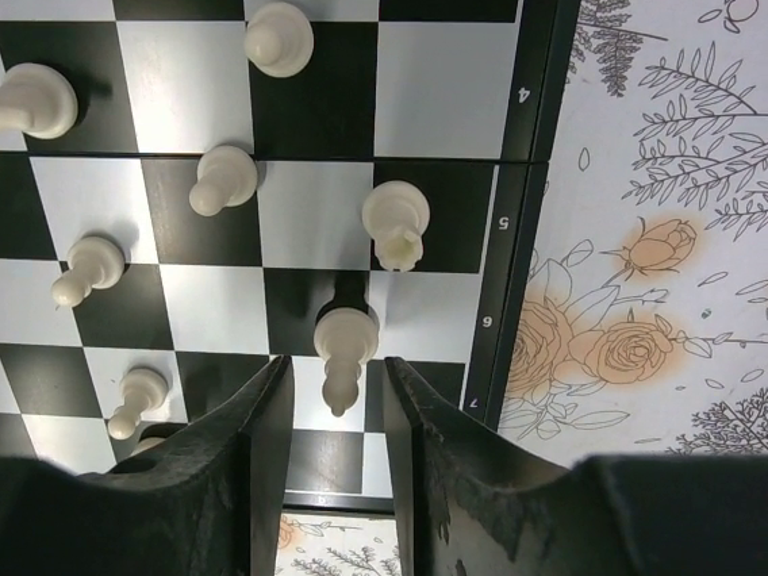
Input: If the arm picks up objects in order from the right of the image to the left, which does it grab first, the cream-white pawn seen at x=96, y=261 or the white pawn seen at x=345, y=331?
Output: The white pawn
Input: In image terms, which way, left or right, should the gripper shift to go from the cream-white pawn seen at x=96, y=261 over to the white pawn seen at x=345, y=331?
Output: Right
